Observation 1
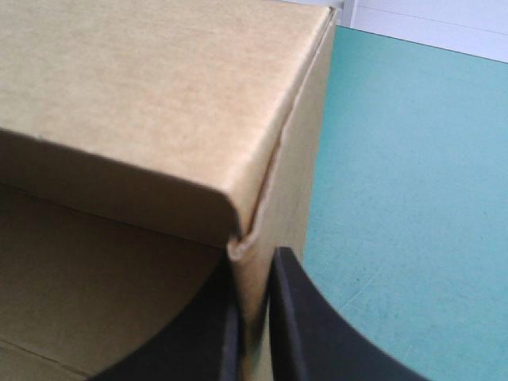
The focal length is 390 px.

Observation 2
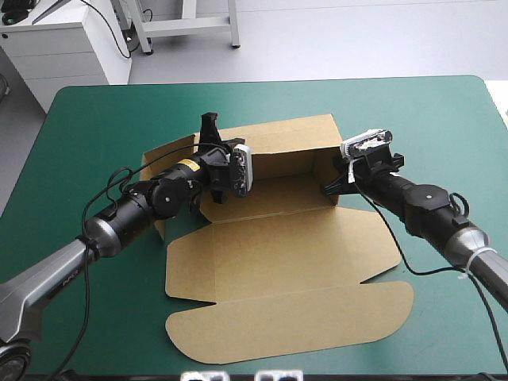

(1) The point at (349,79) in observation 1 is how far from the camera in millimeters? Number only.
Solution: 420
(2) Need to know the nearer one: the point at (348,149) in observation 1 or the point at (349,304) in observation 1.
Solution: point at (349,304) in observation 1
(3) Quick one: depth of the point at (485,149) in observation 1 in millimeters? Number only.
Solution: 345
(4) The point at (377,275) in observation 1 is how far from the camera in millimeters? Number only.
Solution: 267
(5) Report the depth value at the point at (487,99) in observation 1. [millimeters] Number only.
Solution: 393
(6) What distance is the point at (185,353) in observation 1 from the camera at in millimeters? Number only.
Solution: 67
